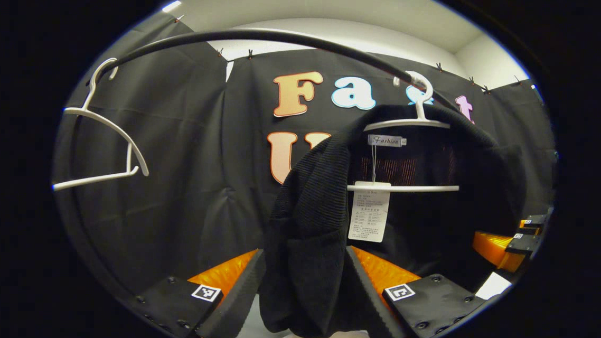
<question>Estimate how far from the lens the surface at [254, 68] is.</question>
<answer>97.8 centimeters</answer>
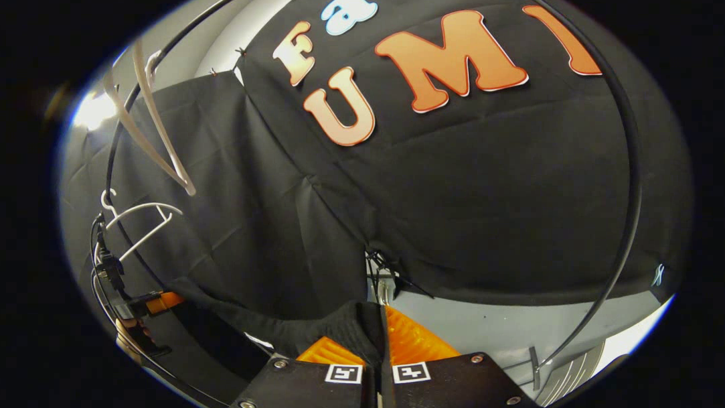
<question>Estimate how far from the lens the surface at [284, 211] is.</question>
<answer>101.4 centimeters</answer>
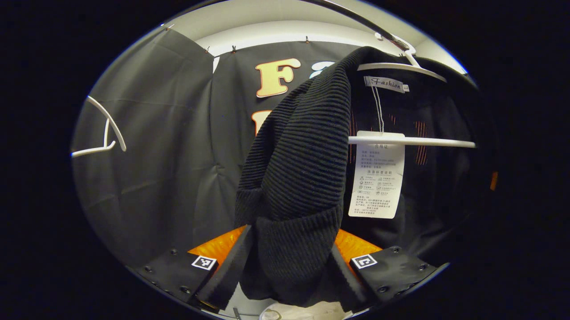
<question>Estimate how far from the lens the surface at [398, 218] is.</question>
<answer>9.9 centimeters</answer>
